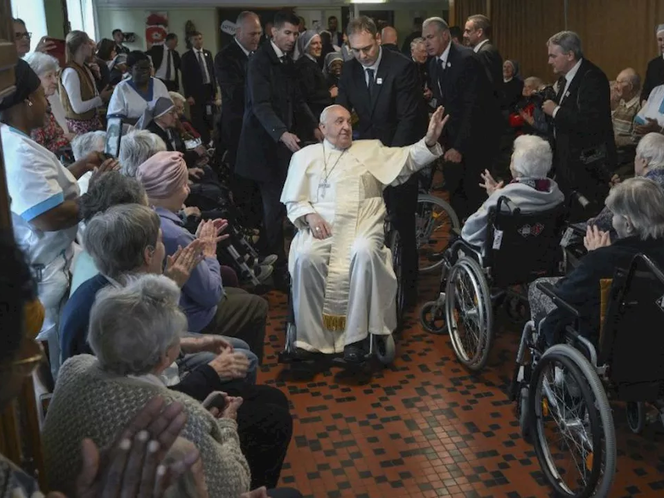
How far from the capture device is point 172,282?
1.87 metres

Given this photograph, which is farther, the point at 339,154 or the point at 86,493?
the point at 339,154

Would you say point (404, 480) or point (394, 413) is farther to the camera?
point (394, 413)

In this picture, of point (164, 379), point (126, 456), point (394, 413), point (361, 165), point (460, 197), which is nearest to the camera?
point (126, 456)

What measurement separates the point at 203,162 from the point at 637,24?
14.6 feet

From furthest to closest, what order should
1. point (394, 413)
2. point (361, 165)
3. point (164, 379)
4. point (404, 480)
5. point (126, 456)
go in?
point (361, 165), point (394, 413), point (404, 480), point (164, 379), point (126, 456)

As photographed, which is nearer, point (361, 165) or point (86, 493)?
point (86, 493)

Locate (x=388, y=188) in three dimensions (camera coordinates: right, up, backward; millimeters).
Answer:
(313, 335, -4251)

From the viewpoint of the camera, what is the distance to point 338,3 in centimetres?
1298

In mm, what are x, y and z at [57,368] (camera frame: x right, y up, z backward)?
(-887, -386, -2565)

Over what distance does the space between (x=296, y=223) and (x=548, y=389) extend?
1627 millimetres

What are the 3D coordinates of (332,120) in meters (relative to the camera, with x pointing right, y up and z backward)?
(0.00, 0.64, -3.85)

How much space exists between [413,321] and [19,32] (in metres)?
3.43

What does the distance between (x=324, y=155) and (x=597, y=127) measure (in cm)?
165

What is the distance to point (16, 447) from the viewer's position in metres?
1.18

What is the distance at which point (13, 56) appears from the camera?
3.90 feet

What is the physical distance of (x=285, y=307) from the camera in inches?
176

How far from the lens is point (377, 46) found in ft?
14.1

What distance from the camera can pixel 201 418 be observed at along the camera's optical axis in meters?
1.51

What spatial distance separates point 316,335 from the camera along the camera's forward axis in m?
3.63

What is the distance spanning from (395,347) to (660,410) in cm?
152

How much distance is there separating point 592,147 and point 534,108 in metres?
1.48

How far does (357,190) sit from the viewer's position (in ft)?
12.4
